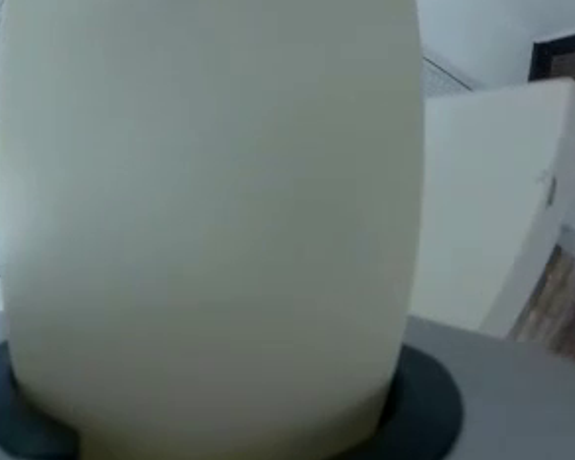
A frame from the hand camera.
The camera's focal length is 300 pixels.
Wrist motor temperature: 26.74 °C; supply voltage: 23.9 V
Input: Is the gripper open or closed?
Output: It's unclear, because the gripper's jaws can't be clearly made out.
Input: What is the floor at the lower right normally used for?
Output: Walking
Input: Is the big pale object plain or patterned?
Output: Plain
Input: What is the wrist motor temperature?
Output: 26.74 °C
Input: Estimate the distance from the camera to point column 233, row 238. Roughly is fine. Don't use digits.
Output: fifty-seven millimetres
Input: Point column 447, row 46 and the spot located at column 209, row 148: distance? Roughly is fine. Don't use digits.
Output: nine hundred seven millimetres
